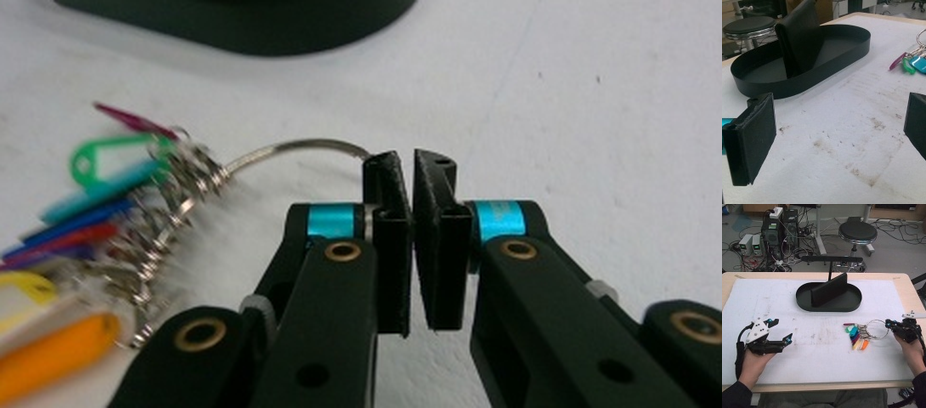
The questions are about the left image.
further back: the spot at <657, 181> or the spot at <58, 71>	The spot at <58, 71>.
the tags at <71, 258> observed depth	14.3 centimetres.
the spot at <475, 378> observed depth	12.0 centimetres.
the spot at <161, 200> camera range	16.6 centimetres.
distance camera to the spot at <371, 87>	20.4 centimetres.
the spot at <562, 21> camera depth	22.0 centimetres.
the spot at <92, 6> distance to camera	26.9 centimetres.
